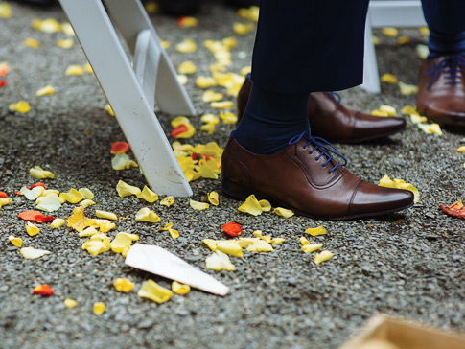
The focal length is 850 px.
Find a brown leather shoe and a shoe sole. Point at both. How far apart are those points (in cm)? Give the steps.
Brown leather shoe: pixel (306, 182), depth ≈ 127.3 cm
Shoe sole: pixel (244, 196), depth ≈ 133.7 cm
Difference across the image ≈ 8.9 cm
Depth difference = 133.7 − 127.3 = 6.4 cm
Distance = √(difference across the image² + depth difference²) = √(8.9² + 6.4²) = 11.0 cm
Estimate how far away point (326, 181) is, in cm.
126.9
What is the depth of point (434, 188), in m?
1.374
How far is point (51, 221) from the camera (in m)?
1.280
